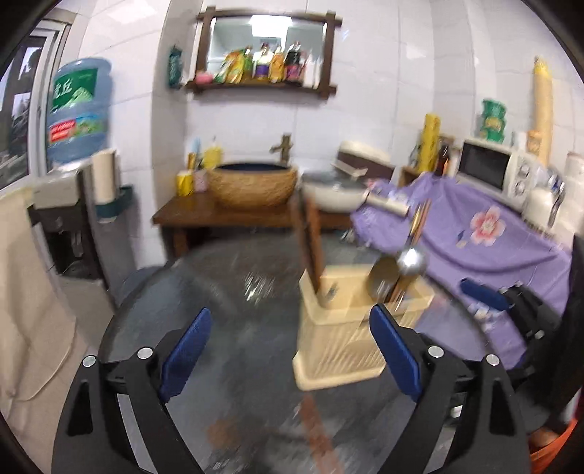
> Determine whether the point at <335, 360> or the point at <371, 109> is closer to the camera.
Comparing the point at <335, 360> and the point at <371, 109>, the smaller distance from the camera belongs to the point at <335, 360>.
> Tell me: the point at <344, 381> or the point at <193, 292>, which is nearer the camera?
Comparing the point at <344, 381> and the point at <193, 292>, the smaller distance from the camera belongs to the point at <344, 381>.
> More than 170 mm between the camera and the point at <337, 356>?
yes
> does the point at <345, 238> exceed 1500 mm in distance from the camera
no
> Estimate how far the point at <193, 292> lies from the point at <345, 238> in the physical scene.
The real-world distance between the point at <345, 238> and the point at <193, 292> is approximately 631 mm.
> How much distance separates the camera from the point at <353, 283>?
From the viewpoint of this photo, the point at <353, 283> is 266 mm away.
